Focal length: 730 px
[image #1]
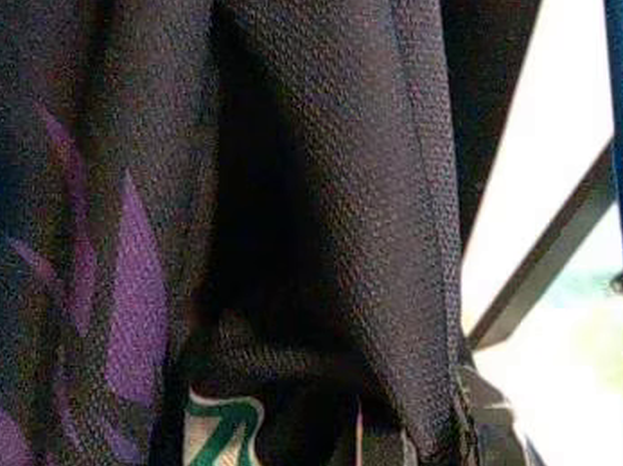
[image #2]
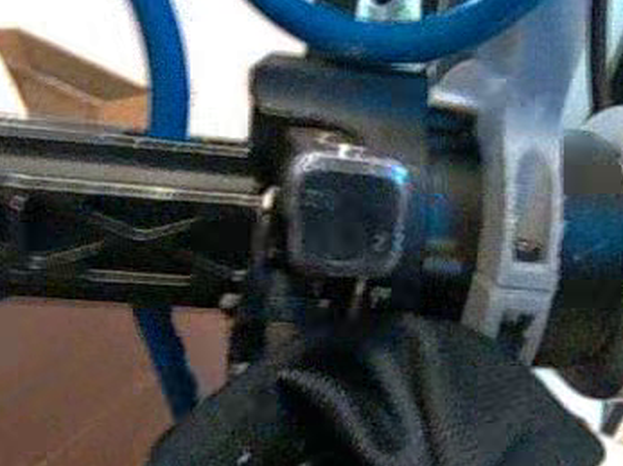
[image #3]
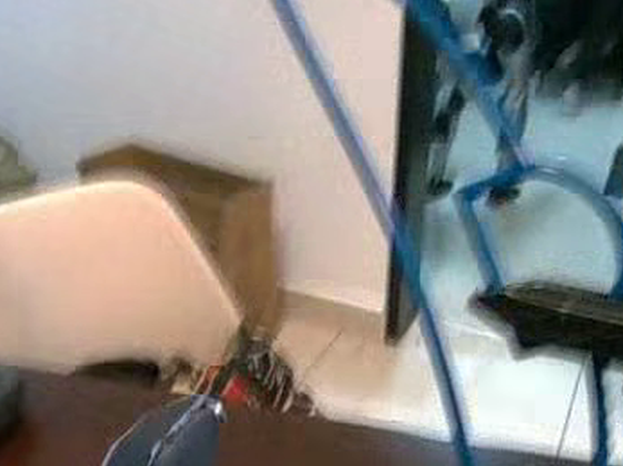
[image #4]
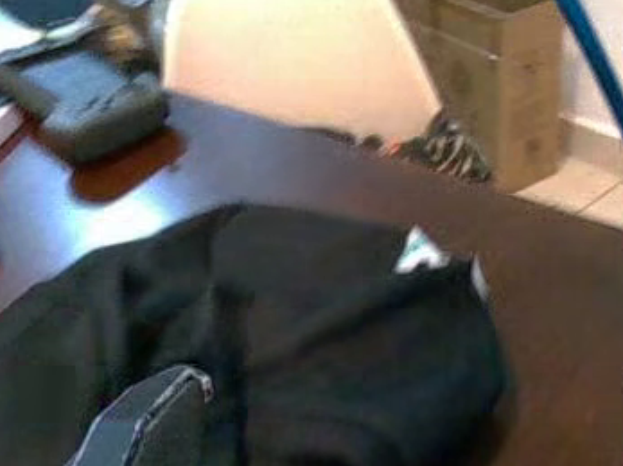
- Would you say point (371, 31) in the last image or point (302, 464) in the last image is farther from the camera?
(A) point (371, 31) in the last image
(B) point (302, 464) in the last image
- A
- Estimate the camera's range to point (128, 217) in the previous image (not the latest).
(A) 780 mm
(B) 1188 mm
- A
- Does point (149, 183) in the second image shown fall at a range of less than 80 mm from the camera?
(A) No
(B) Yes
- A
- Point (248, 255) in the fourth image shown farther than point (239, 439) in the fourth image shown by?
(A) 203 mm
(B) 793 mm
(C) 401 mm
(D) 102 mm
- D
